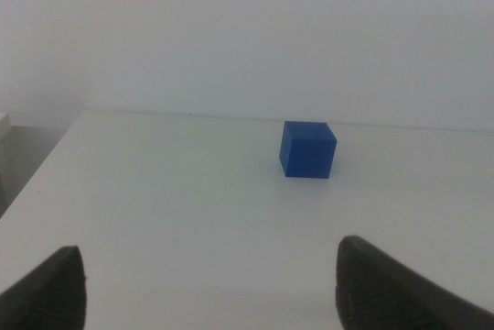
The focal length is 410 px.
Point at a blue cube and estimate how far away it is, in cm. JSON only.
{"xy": [309, 141], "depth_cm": 46.2}
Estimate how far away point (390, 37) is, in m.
0.567
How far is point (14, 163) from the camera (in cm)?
69.4
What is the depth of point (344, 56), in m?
0.584
